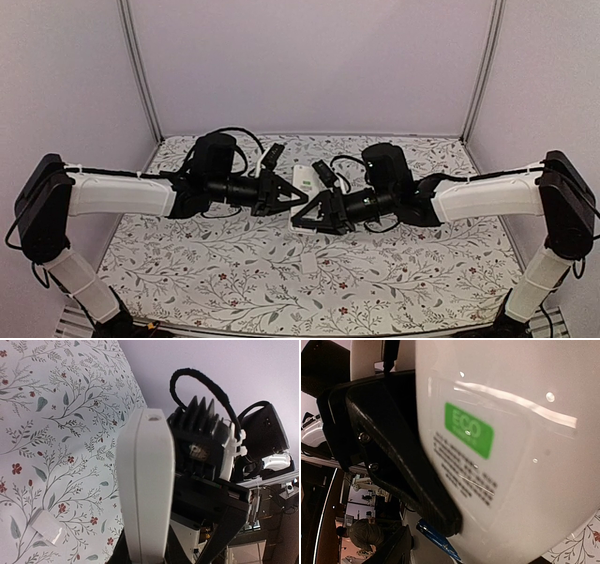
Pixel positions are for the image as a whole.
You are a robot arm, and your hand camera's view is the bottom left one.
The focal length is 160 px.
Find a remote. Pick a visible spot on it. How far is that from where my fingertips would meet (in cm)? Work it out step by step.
Where the fingertips would meet: at (148, 531), depth ≈ 9.3 cm
Remote: at (144, 480), depth ≈ 4.0 cm
Ahead = object depth - fingertip depth = 4.0 - 9.3 = -5.3 cm
Right of the fingertips ≈ -0.1 cm
Down from the fingertips ≈ -4.5 cm
Straight-line distance = √(ahead² + right² + down²) = √((-5.3)² + (-0.1)² + (-4.5)²) = 7.0 cm
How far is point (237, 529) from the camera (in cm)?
9.6
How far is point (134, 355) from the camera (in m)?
0.60
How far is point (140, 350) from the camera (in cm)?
58.6
